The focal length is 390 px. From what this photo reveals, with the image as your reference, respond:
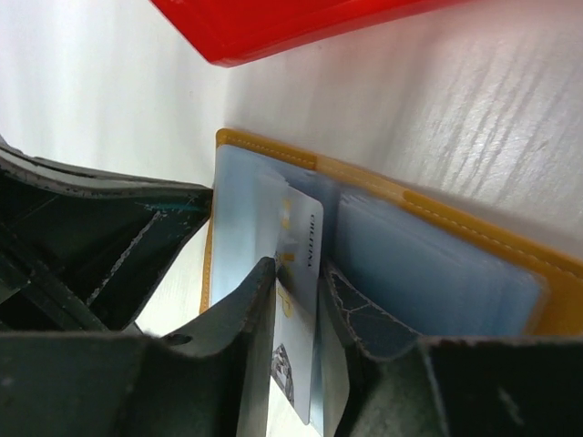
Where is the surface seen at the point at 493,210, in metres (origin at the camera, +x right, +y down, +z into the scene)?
(0.055, -0.002, 0.106)

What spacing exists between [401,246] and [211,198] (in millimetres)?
101

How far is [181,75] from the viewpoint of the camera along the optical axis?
202mm

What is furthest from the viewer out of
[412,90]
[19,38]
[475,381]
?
[19,38]

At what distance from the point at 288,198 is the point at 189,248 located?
10.5cm

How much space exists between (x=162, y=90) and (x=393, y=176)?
150 mm

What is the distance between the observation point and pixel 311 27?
10.9cm

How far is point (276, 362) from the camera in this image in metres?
0.15

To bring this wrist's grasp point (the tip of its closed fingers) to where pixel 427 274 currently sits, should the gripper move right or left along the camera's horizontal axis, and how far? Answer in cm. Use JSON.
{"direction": "right", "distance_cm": 4.0}

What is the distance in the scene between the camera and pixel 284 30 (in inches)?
4.46

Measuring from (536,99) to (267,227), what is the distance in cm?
9.5

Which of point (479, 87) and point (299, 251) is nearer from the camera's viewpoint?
point (479, 87)

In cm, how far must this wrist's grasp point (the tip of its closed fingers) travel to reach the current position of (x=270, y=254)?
1.1

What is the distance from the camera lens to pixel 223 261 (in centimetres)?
19.2

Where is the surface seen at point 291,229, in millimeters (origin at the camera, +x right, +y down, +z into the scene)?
(0, 4, 138)

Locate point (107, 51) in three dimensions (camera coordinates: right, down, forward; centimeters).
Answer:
(-12.0, -10.9, 25.9)

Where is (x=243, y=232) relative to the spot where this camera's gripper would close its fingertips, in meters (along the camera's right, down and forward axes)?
(-0.022, -0.011, 0.021)

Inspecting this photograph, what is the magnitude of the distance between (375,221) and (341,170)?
0.075ft

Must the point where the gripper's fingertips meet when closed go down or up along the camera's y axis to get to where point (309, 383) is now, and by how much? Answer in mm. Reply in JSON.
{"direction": "down", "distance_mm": 41}

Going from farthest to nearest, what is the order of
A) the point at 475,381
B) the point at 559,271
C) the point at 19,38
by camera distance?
the point at 19,38 → the point at 559,271 → the point at 475,381

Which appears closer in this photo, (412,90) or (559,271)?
(559,271)

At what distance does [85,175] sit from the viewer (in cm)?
14.4

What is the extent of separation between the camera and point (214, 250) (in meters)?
0.20

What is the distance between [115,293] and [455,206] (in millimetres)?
128

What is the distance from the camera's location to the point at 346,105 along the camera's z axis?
134 millimetres

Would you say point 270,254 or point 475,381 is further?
point 270,254

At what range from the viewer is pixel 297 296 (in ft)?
0.45
